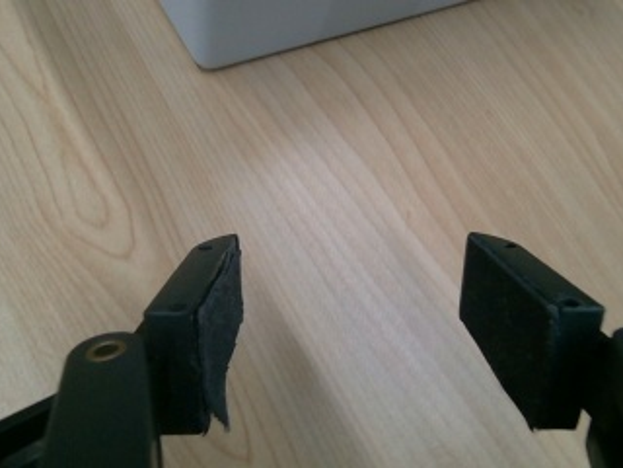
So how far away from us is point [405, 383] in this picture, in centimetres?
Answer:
15.5
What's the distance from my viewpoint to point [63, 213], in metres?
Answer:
0.142
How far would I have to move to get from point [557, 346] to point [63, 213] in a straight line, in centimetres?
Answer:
14.6
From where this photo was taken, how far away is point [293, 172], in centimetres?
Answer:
17.1
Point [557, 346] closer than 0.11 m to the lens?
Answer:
Yes.
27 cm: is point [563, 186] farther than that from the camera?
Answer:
No.
